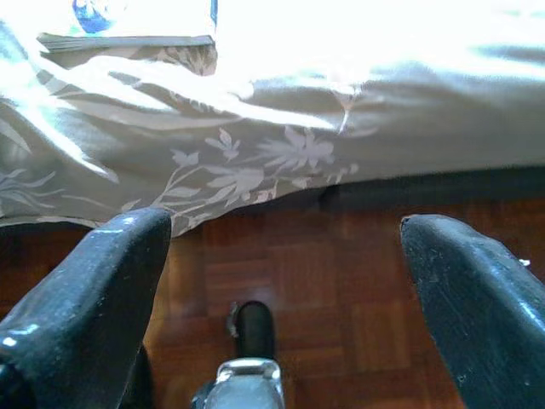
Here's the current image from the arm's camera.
### Under 0.14 m from the camera, the spot at 44,173?
No.

### I want to know how far the spot at 103,15 is from the camera.
Approximately 0.27 m.

### Could you estimate how far the spot at 399,164 is from the camera?
Approximately 0.36 m.

